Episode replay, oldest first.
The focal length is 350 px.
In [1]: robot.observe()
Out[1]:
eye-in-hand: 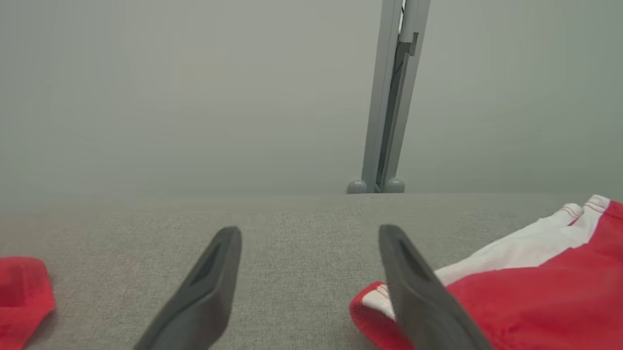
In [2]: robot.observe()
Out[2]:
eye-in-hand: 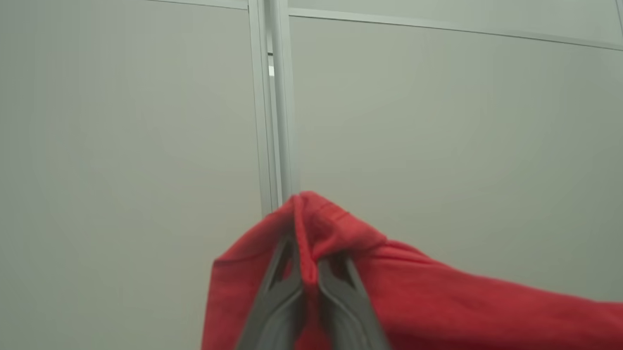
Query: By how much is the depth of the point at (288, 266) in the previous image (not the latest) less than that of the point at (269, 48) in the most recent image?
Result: 18.0 in
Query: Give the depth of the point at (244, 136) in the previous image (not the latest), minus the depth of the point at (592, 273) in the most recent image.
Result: -7.6 in
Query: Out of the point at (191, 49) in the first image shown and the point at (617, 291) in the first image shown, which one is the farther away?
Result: the point at (191, 49) in the first image shown
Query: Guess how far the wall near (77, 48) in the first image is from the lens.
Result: approx. 21.9 in
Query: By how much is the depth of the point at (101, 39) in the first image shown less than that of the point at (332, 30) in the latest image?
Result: 8.0 in
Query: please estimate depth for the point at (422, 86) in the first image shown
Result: approx. 24.1 in
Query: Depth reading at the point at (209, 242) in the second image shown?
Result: approx. 23.7 in
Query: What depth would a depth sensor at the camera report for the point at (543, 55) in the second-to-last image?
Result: approx. 23.2 in
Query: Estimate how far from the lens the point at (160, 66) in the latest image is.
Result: approx. 25.4 in
